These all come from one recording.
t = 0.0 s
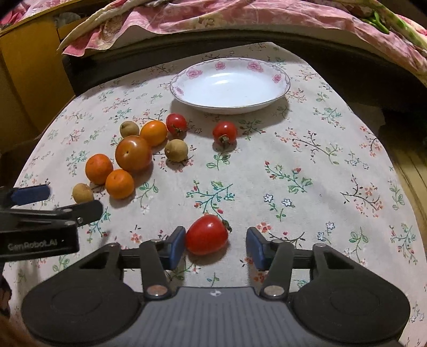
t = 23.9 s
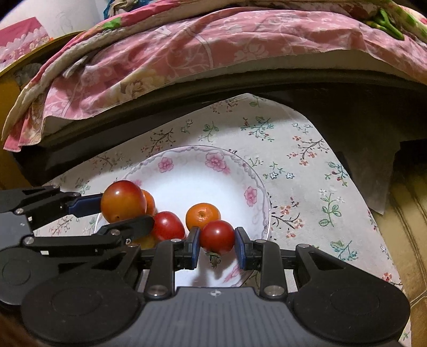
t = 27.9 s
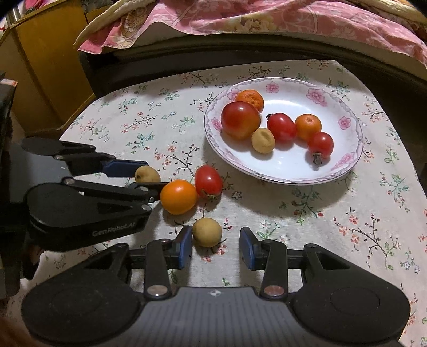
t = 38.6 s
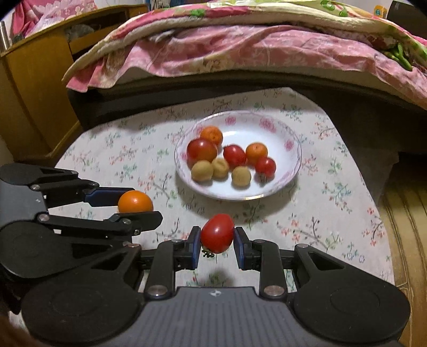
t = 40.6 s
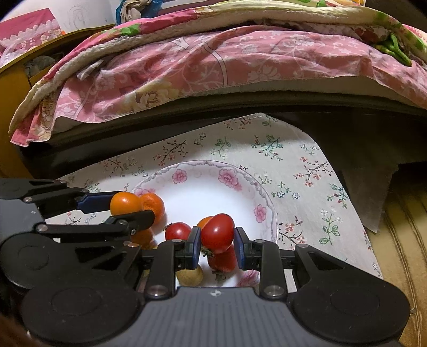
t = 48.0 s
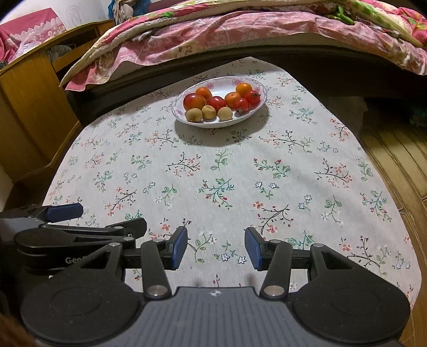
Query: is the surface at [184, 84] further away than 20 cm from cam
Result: Yep.
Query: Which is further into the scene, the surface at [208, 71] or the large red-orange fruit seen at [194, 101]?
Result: surface at [208, 71]
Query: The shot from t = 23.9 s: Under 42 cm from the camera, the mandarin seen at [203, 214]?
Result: Yep.
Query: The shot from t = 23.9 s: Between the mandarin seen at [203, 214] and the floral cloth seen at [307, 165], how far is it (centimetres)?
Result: 13.6
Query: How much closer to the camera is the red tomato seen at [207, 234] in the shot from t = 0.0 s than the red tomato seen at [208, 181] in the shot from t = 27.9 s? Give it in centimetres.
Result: 5.0
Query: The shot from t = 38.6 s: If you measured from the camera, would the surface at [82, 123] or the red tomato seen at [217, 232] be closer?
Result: red tomato seen at [217, 232]
